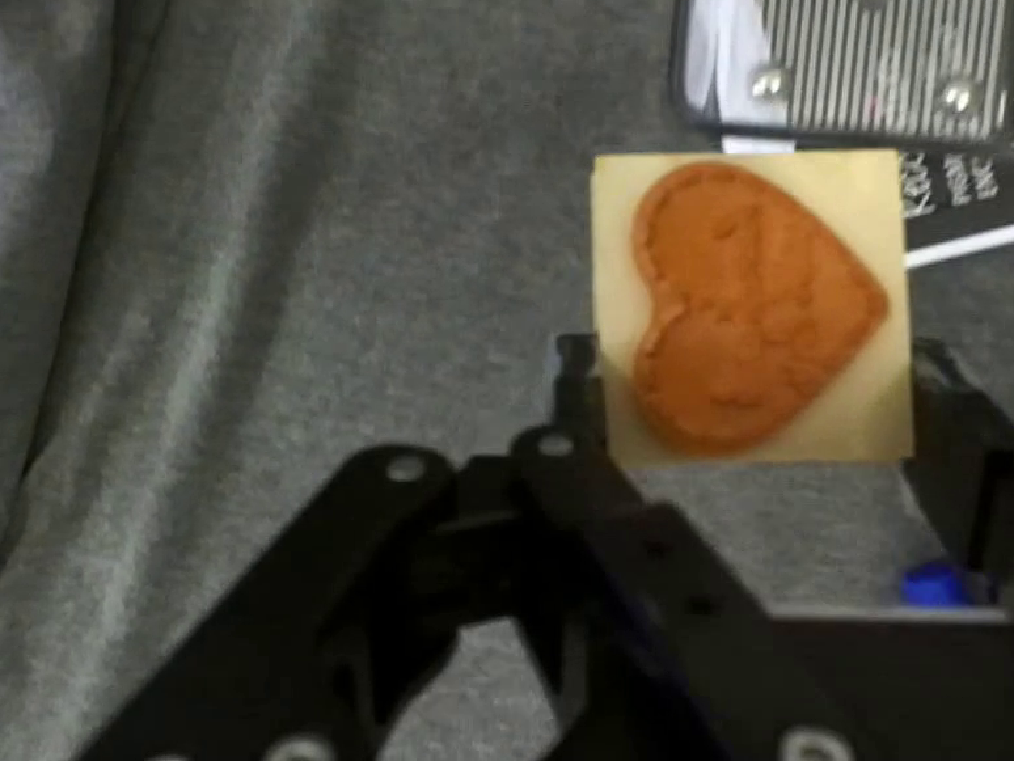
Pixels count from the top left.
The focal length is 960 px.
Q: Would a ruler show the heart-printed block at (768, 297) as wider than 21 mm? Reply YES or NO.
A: YES
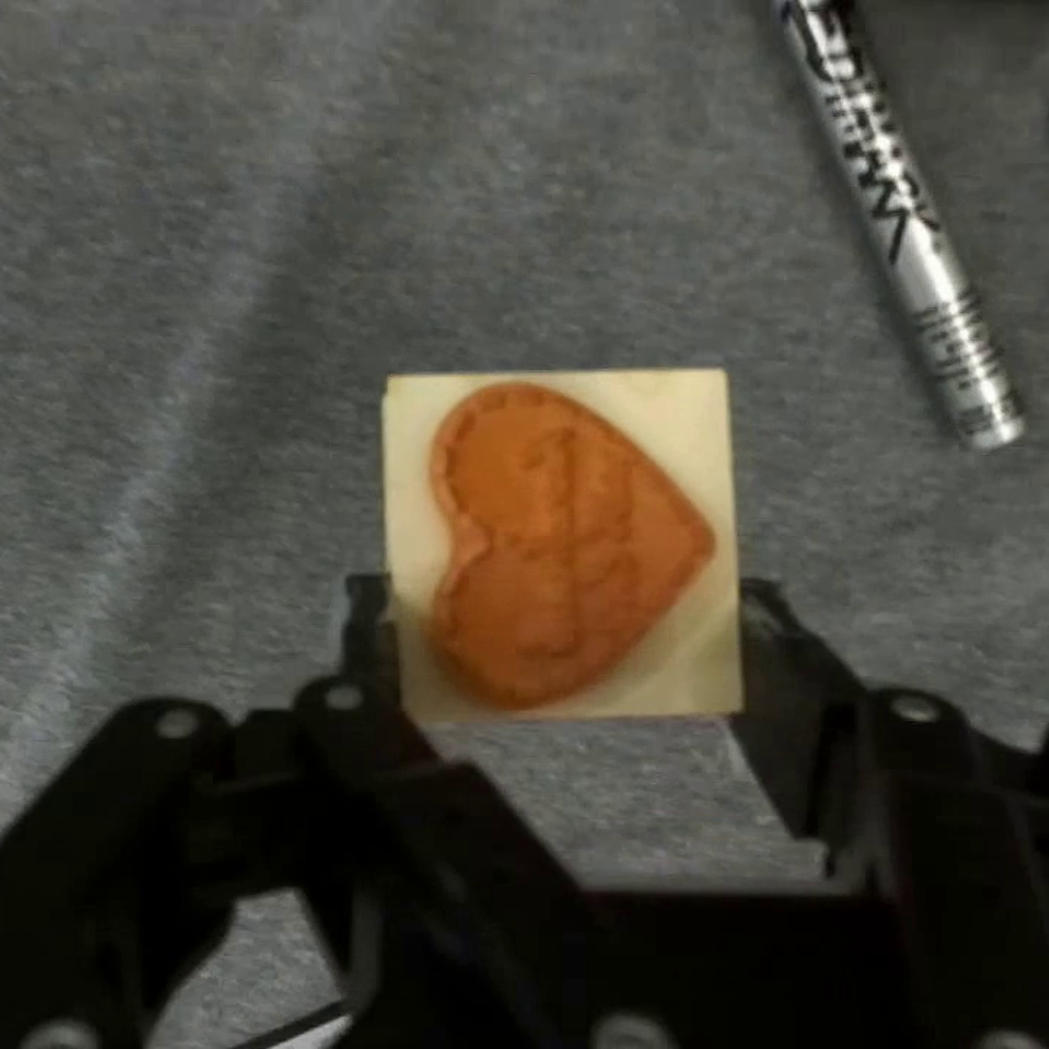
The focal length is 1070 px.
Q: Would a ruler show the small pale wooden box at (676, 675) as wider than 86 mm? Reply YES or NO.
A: NO
